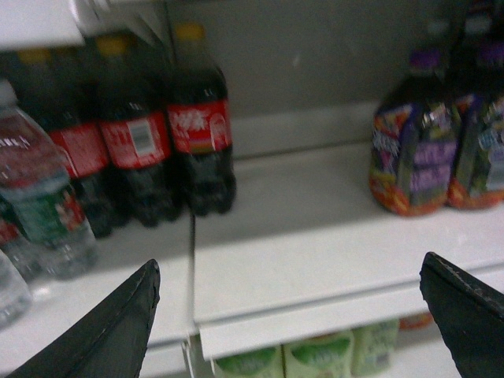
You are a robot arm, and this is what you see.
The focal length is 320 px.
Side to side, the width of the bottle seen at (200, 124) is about 7.0 centimetres.
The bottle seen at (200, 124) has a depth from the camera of 37.0 centimetres.
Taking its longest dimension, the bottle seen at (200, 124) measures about 24.0 centimetres.
